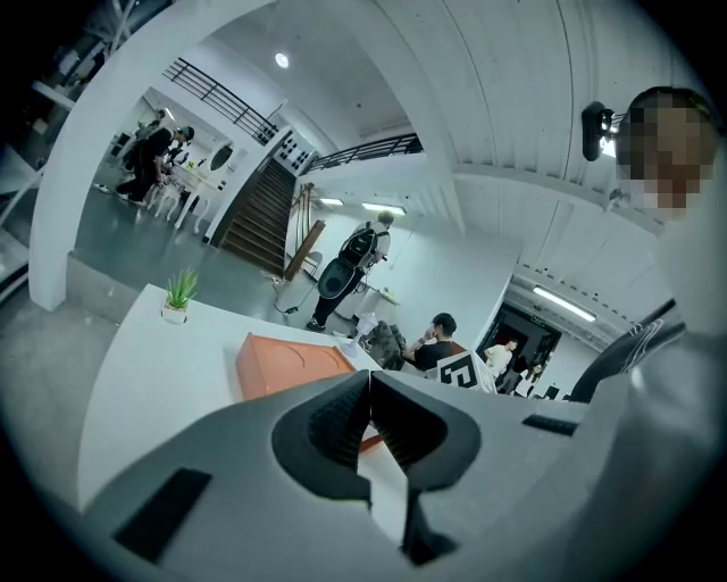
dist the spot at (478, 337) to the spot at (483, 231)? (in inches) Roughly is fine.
66 inches
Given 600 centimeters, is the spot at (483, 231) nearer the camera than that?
yes
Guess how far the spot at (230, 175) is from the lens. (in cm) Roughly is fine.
263 centimeters
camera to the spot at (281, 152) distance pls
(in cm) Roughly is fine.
422 centimeters
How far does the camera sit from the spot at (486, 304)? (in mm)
2102 millimeters
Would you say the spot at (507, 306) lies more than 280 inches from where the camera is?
no
